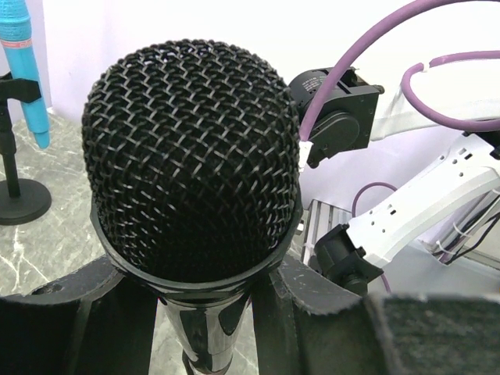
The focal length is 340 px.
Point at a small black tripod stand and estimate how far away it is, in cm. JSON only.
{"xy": [16, 199], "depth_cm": 57.3}
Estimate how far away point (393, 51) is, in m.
0.58
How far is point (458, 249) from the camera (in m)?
0.69
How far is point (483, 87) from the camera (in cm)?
30.7
